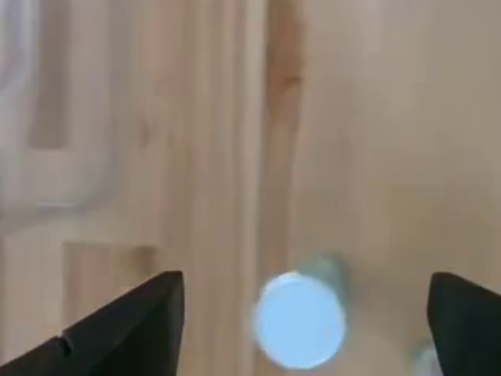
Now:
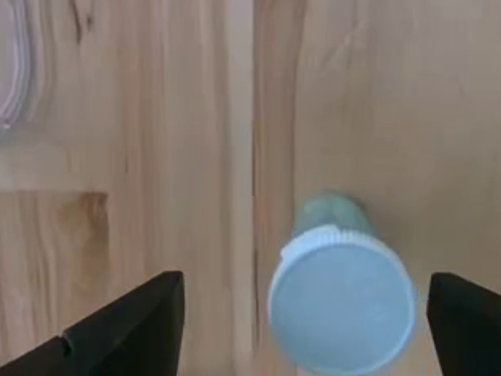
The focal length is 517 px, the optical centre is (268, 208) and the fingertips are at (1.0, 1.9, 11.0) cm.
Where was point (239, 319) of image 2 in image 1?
[244, 347]
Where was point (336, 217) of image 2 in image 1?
[315, 270]
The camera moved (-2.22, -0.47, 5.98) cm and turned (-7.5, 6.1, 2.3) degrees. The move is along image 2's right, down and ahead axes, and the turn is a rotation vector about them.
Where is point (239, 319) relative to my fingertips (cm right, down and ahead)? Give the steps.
Match in image 1: (244, 347)
Lens distortion: small
Without the rotation = (244, 347) rotated by (7.5, -6.1, -2.3) degrees = (194, 279)
Disparity in x = 194 - 239 = -45 px
Pixels from centre = 194 - 268 = -74 px
Depth = (focal length · move right - pixels from centre · move ahead) / disparity = (517 · (-2.22) - (-74) · 5.98) / (-45) = (-1147.74 - (-442.52)) / (-45) = -705.22 / (-45) = 15.7 cm
Right of the camera = (x - centre x) · depth / focal length = (239 - 268) · 15.7 / 517 = -0.9 cm
Down from the camera = (y - centre y) · depth / focal length = (319 - 208) · 15.7 / 517 = 3.4 cm
From the fingertips = (right, down, depth) - fingertips = (-0.9, 3.4, 15.7) - (1.0, 1.9, 11.0) = (-1.9, 1.5, 4.7) cm
Between the fingers? no
